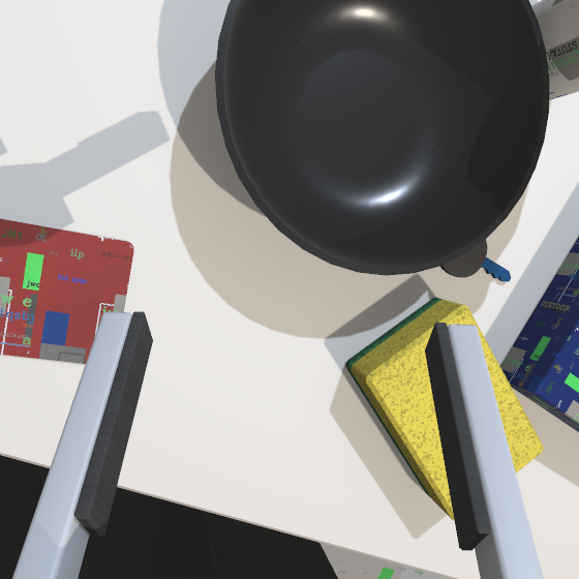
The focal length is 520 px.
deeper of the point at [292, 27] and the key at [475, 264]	The key at [475, 264].
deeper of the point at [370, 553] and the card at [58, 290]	The point at [370, 553].
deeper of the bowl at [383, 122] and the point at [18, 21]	The bowl at [383, 122].
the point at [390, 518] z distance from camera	26.6 cm.
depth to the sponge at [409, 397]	22.9 cm.
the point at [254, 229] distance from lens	23.0 cm.
